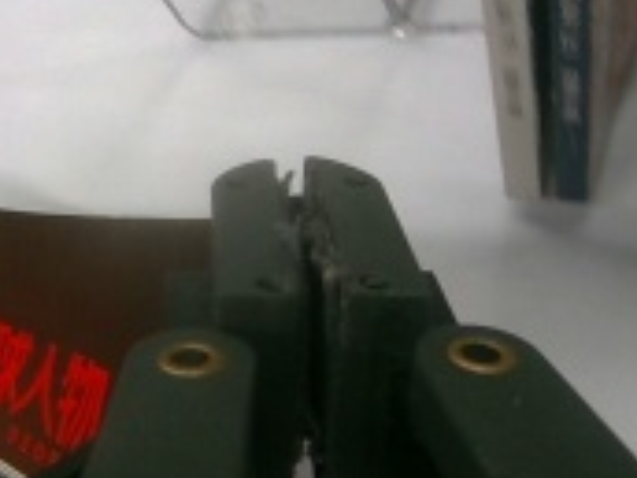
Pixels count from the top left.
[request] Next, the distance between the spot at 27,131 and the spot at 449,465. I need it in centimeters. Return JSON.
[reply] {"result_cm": 24.6}
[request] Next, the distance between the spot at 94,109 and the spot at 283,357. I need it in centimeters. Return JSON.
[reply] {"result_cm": 20.9}
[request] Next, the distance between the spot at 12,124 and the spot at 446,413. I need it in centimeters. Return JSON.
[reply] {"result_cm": 25.6}
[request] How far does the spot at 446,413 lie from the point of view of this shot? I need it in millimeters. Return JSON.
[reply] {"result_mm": 66}
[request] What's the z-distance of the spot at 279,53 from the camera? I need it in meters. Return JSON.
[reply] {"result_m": 0.244}
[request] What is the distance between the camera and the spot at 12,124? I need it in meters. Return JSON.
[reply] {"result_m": 0.283}
